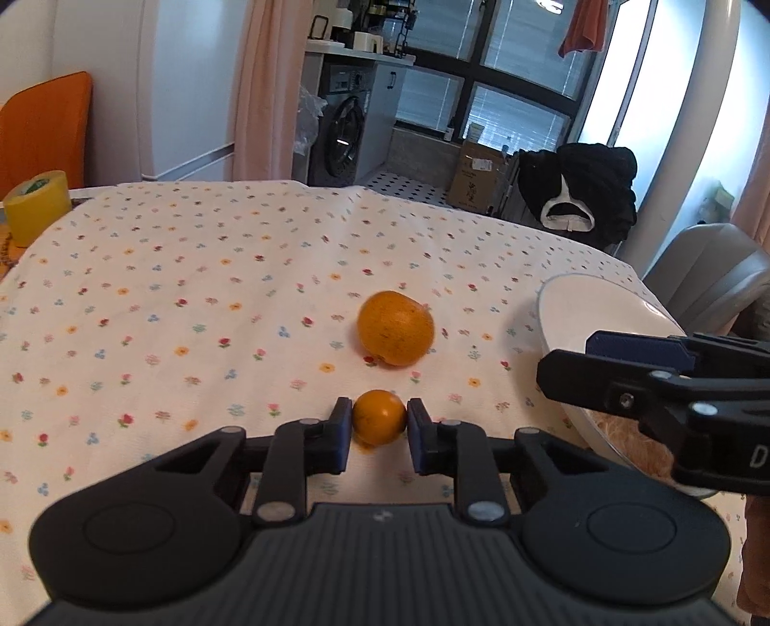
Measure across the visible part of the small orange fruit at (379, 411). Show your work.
Actual span ≈ 2.4 cm
Endpoints: (379, 389), (379, 446)
Apparent span = 446 - 389 = 57 px
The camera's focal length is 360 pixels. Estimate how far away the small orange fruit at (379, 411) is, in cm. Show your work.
Distance = focal length * actual span / apparent span = 360 * 2.4 / 57 = 15.2 cm
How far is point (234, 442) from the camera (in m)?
0.087
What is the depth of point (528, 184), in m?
1.003
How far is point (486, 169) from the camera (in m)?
2.158
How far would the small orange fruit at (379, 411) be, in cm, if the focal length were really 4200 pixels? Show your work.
Distance = focal length * actual span / apparent span = 4200 * 2.4 / 57 = 176.8 cm
